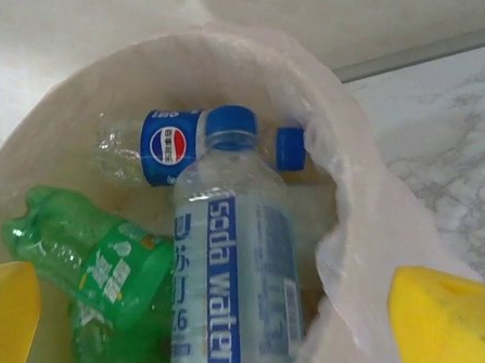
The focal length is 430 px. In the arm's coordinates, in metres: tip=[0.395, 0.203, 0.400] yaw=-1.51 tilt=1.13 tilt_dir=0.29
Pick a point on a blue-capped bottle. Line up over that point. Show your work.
Blue-capped bottle: at (237, 297)
Spot straight below the gripper: (315, 349)
Error right in the image ≈ -0.036 m
Error up in the image ≈ 0.026 m
Image right, in the arm's axes = (cos(yaw), sin(yaw)) = (cos(-1.51), sin(-1.51)) = (0.061, -0.998)
Image up, in the arm's axes = (-sin(yaw), cos(yaw)) = (0.998, 0.061)
Move = error right × image right + error up × image up = -0.036 × (0.061, -0.998) + 0.026 × (0.998, 0.061) = (0.024, 0.038) m
Target = tip + move = (0.395, 0.203) + (0.024, 0.038) = (0.419, 0.241) m
Distance to move = √(0.024² + 0.038²) = 0.045 m
Already lined up (within 0.02 m)? 0.045 ≥ 0.02, so no
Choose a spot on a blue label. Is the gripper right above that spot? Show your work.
Blue label: at (169, 130)
Spot straight below the gripper: (315, 349)
Error right in the image ≈ -0.091 m
Error up in the image ≈ 0.149 m
Image right, in the arm's axes = (cos(yaw), sin(yaw)) = (cos(-1.51), sin(-1.51)) = (0.061, -0.998)
Image up, in the arm's axes = (-sin(yaw), cos(yaw)) = (0.998, 0.061)
Move = error right × image right + error up × image up = -0.091 × (0.061, -0.998) + 0.149 × (0.998, 0.061) = (0.143, 0.100) m
Target = tip + move = (0.395, 0.203) + (0.143, 0.100) = (0.538, 0.303) m
Distance to move = √(0.143² + 0.100²) = 0.174 m
Lined up (within 0.02 m)? 0.174 ≥ 0.02, so no
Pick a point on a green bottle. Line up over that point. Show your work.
Green bottle: at (109, 264)
Spot straight below the gripper: (315, 349)
Error right in the image ≈ -0.121 m
Error up in the image ≈ 0.056 m
Image right, in the arm's axes = (cos(yaw), sin(yaw)) = (cos(-1.51), sin(-1.51)) = (0.061, -0.998)
Image up, in the arm's axes = (-sin(yaw), cos(yaw)) = (0.998, 0.061)
Move = error right × image right + error up × image up = -0.121 × (0.061, -0.998) + 0.056 × (0.998, 0.061) = (0.049, 0.124) m
Target = tip + move = (0.395, 0.203) + (0.049, 0.124) = (0.444, 0.327) m
Distance to move = √(0.049² + 0.124²) = 0.133 m
Already lined up (within 0.02 m)? 0.133 ≥ 0.02, so no
